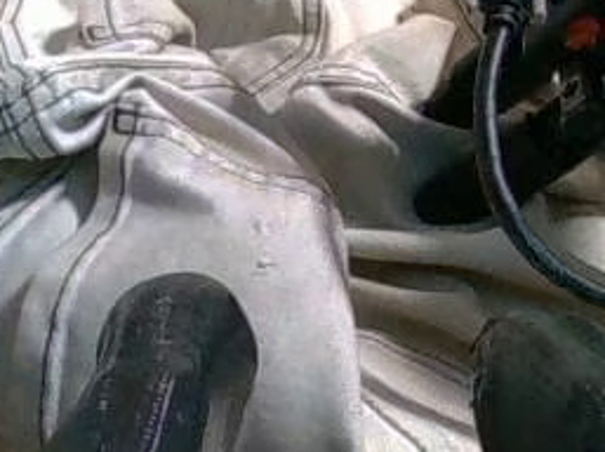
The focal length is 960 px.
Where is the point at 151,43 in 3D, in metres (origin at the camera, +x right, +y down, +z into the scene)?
(-0.049, -0.059, 0.311)

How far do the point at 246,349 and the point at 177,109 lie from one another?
195 mm

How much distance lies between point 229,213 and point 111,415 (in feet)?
0.599

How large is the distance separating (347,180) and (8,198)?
107 mm

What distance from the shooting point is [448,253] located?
0.937 feet

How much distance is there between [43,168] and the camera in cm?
28.0

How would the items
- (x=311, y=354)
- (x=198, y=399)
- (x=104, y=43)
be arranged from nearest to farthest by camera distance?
(x=198, y=399) → (x=311, y=354) → (x=104, y=43)

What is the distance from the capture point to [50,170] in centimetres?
27.8

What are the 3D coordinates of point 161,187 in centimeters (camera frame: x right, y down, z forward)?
(-3.9, -1.0, 25.9)

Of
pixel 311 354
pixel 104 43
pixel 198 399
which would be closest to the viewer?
pixel 198 399

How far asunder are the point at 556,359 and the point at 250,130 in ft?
0.684

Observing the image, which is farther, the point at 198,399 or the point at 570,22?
the point at 570,22

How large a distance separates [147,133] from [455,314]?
0.340ft

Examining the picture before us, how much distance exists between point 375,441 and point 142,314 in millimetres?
153

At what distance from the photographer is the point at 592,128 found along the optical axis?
0.285 meters

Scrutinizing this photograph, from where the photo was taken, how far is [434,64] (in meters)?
0.368

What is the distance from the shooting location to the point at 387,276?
292 millimetres

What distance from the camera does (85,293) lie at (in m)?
0.247

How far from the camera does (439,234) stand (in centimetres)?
29.3

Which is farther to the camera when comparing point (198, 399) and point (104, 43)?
point (104, 43)

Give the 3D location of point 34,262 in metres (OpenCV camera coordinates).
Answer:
(-0.074, 0.010, 0.259)

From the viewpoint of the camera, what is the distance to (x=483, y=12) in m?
0.250

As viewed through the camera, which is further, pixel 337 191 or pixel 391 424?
pixel 337 191
